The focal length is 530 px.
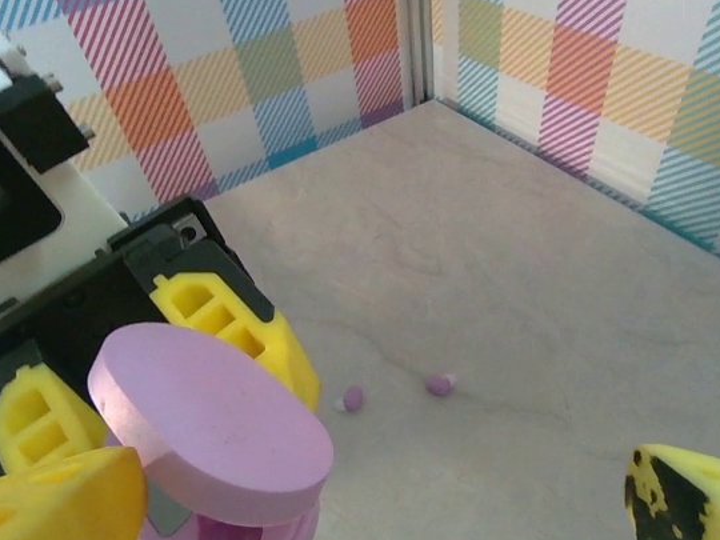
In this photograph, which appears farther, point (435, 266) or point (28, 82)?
point (435, 266)

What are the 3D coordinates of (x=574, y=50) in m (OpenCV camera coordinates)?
(0.253, -0.260, 0.610)

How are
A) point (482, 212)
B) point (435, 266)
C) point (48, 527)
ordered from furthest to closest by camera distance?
1. point (482, 212)
2. point (435, 266)
3. point (48, 527)

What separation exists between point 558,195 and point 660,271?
160mm

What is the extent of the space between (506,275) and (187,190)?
480 mm

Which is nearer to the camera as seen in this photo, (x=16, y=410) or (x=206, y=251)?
(x=16, y=410)

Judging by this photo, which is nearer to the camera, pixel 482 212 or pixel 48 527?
pixel 48 527

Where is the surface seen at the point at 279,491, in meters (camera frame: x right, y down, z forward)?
(-0.015, 0.041, 0.096)

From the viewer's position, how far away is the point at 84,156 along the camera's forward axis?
0.674m

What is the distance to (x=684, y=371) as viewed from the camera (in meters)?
0.454

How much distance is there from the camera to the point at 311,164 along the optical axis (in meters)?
0.764

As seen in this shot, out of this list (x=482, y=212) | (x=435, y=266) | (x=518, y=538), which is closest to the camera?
(x=518, y=538)

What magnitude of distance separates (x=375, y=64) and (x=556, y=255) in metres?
0.449

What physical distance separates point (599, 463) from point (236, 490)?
1.309ft

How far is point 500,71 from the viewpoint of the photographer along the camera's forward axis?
2.385 ft

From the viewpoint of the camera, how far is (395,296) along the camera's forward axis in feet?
1.848

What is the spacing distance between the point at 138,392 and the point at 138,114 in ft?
2.196

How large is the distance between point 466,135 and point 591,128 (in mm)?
185

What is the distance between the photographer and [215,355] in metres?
0.121

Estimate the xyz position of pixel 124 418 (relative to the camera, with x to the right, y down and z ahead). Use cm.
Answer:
(-4.3, 2.7, 9.7)

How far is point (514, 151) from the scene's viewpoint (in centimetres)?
72.5

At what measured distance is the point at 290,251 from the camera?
0.637 metres

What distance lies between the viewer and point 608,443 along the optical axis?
0.419 metres
